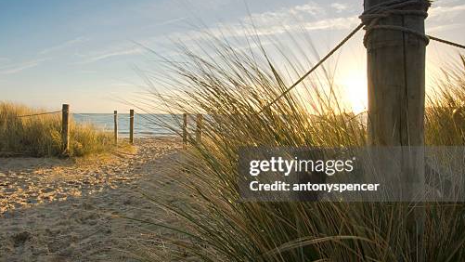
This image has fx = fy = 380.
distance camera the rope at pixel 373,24 Roughly 136.4 cm
